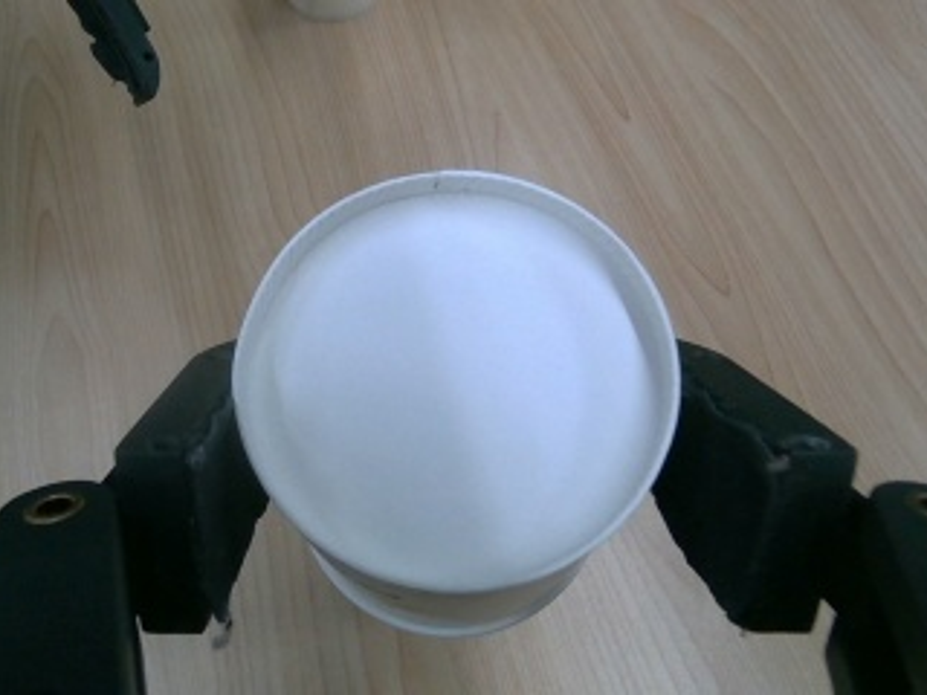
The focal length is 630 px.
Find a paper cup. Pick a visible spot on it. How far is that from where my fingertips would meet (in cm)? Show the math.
Where the fingertips would meet: at (451, 383), depth ≈ 11.2 cm
Paper cup: at (456, 369), depth ≈ 8.1 cm
Forward = object depth − fingertip depth = 8.1 − 11.2 = -3.1 cm
Right of the fingertips ≈ -0.2 cm
Down from the fingertips ≈ -0.4 cm
Total distance = √(forward² + right² + down²) = √((-3.1)² + (-0.2)² + (-0.4)²) = 3.1 cm
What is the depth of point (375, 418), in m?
0.079
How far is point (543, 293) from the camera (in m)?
0.085
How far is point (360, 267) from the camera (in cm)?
8.7
